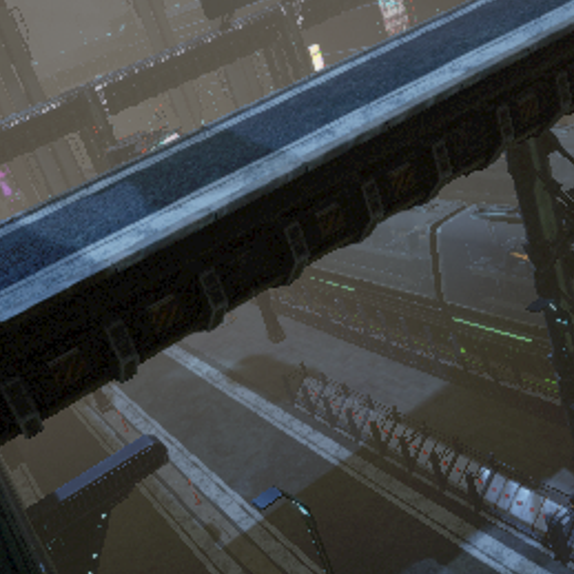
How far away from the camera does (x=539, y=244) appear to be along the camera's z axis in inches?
661

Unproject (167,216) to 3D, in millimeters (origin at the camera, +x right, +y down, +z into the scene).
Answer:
(-1411, -827, 8002)

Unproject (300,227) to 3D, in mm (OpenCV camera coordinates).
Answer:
(114, -801, 9355)

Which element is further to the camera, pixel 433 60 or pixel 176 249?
pixel 433 60

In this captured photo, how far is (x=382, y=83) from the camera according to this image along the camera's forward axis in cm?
1076

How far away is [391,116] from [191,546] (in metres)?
16.3

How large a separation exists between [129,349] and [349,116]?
4197 millimetres

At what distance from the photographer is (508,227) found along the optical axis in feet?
102

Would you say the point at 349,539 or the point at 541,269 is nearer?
the point at 541,269

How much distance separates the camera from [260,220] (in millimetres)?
8948

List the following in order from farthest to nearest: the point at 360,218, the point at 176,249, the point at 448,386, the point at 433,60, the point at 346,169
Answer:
the point at 448,386
the point at 433,60
the point at 360,218
the point at 346,169
the point at 176,249

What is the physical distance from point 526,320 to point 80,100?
25.1m

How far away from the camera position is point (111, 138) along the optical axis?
126 ft

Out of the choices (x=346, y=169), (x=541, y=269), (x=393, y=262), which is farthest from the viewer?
(x=393, y=262)

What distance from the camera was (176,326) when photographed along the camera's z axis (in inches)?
355

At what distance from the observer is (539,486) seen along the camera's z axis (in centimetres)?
1828

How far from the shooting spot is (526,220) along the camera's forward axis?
54.4 ft

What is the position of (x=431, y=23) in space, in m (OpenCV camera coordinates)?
(2.81, -5.38, 14.73)

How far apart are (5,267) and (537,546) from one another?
1473cm

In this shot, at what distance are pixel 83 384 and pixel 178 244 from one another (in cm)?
220

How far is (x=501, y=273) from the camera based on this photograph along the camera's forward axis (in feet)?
74.9

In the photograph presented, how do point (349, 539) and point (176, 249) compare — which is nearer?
point (176, 249)

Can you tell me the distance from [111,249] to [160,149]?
193 inches
